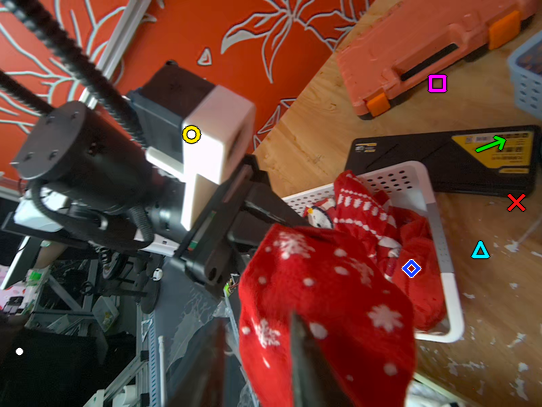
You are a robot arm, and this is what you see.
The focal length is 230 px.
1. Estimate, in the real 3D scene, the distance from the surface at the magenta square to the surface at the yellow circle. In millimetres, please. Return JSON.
{"result_mm": 510}
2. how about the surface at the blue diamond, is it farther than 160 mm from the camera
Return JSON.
{"result": true}
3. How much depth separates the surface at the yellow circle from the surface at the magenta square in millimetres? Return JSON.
{"result_mm": 333}
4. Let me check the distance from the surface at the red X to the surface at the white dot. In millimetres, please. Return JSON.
{"result_mm": 2019}
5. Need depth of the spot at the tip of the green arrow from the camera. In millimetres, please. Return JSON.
{"result_mm": 324}
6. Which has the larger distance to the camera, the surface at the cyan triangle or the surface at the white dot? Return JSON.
{"result": "surface at the white dot"}
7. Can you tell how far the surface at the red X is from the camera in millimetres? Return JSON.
{"result_mm": 315}
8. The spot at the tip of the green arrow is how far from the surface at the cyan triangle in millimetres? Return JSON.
{"result_mm": 141}
